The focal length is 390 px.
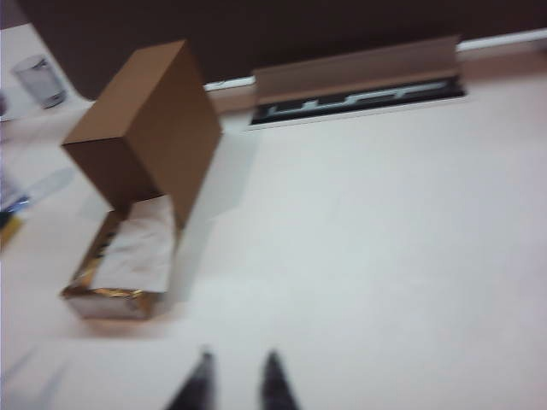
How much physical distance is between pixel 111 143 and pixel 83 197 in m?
0.274

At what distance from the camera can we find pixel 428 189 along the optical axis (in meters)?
0.528

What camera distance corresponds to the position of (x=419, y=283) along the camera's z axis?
44.0 centimetres

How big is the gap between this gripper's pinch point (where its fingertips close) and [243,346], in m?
0.360

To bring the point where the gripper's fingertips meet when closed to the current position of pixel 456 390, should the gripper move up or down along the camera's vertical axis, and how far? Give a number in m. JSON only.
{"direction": "down", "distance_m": 0.135}

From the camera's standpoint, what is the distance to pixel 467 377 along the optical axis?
365 millimetres

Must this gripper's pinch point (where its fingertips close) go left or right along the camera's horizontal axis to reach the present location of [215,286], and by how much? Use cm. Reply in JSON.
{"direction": "left", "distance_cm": 7.1}

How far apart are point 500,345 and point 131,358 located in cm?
39.4

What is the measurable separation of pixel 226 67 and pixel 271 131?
195mm

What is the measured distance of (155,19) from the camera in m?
0.725

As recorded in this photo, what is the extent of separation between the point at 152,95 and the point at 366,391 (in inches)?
17.02

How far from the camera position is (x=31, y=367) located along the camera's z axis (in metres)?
0.472

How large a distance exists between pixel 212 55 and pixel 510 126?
0.542 m

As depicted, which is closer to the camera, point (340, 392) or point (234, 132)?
point (340, 392)

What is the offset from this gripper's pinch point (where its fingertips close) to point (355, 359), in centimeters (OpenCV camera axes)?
(8.8, 12.1, 30.2)

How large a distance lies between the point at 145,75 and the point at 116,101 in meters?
0.063

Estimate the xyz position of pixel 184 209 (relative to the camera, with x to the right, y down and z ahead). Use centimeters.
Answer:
(-13.9, 0.9, 57.4)

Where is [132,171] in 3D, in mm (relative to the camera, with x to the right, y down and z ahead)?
(-186, -41, 495)

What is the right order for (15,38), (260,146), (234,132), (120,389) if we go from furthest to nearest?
(15,38) > (234,132) > (260,146) > (120,389)

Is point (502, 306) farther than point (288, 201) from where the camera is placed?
No

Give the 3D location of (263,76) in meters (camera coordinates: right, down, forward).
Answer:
(-0.028, -0.246, 0.750)

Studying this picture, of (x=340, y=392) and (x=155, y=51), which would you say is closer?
(x=340, y=392)

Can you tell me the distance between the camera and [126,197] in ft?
1.756

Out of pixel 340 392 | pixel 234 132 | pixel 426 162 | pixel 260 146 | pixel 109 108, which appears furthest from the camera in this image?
pixel 234 132

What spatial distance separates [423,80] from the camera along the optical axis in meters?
0.701

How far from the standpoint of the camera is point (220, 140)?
711 mm

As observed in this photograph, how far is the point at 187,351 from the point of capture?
17.45 inches
